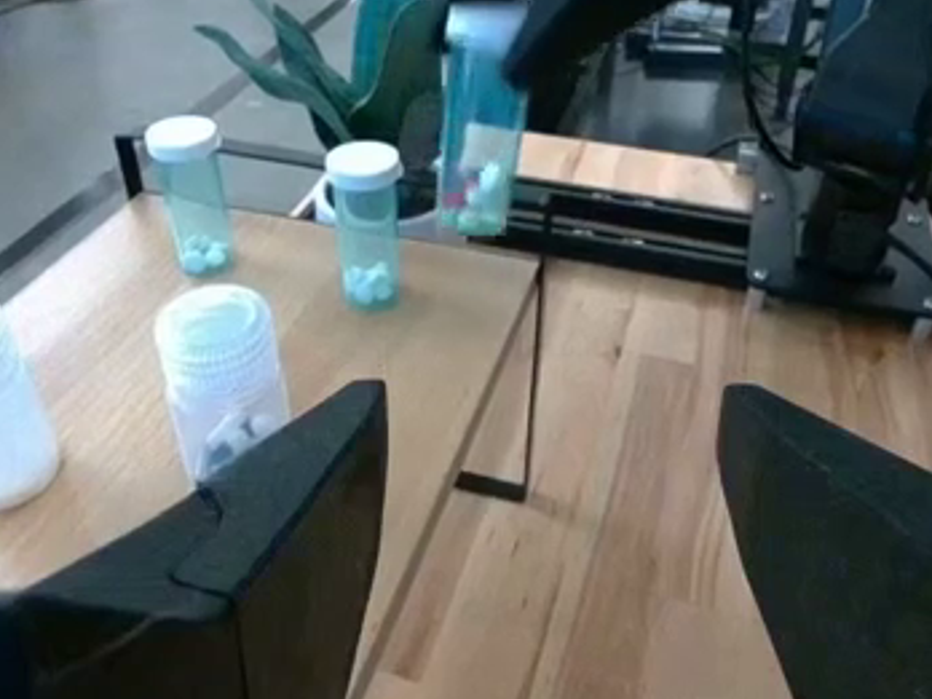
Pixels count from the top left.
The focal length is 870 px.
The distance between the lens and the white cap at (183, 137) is 33.6 cm.
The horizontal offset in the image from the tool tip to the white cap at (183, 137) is 13.0 cm to the left.
